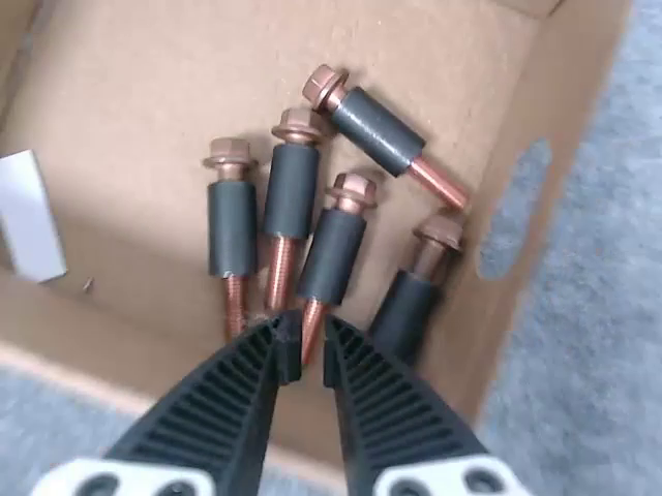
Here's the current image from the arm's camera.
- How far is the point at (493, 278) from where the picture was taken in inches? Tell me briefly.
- Depth: 5.5 inches.
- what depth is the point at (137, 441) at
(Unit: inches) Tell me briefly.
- Roughly 3.2 inches.
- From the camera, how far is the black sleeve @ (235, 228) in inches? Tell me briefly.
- Close to 6.5 inches.
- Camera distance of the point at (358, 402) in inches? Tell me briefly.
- Roughly 3.8 inches from the viewpoint.
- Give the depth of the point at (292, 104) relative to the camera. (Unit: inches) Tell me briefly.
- Roughly 7.3 inches from the viewpoint.
